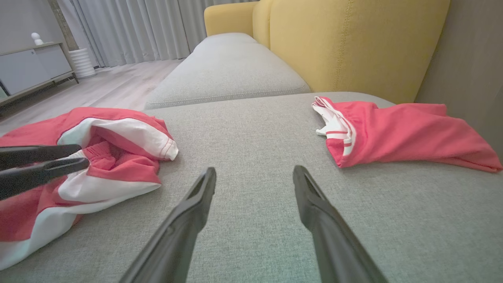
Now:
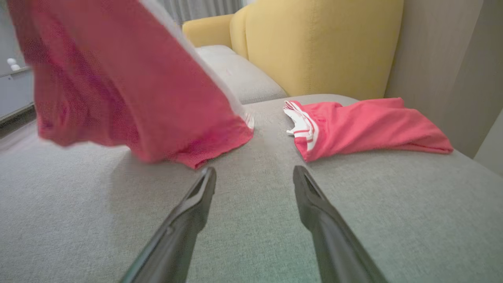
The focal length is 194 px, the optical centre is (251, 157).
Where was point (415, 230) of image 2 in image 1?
[463, 259]
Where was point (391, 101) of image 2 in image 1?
[434, 107]
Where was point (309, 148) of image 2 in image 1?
[345, 153]
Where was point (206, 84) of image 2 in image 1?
moved
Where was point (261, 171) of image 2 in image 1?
[288, 173]
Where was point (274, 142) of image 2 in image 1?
[302, 141]
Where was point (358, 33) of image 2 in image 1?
[396, 29]
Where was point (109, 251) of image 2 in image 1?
[122, 247]
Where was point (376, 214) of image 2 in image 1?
[419, 236]
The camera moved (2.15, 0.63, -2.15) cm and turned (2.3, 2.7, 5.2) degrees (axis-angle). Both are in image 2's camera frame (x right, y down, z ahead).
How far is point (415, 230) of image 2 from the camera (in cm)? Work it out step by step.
Same point in image 1: (463, 259)
Lens distortion: too large to triangulate
Depth ≈ 17.3 cm
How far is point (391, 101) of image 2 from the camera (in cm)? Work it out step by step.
Same point in image 1: (434, 107)
Lens distortion: too large to triangulate
Depth ≈ 32.7 cm
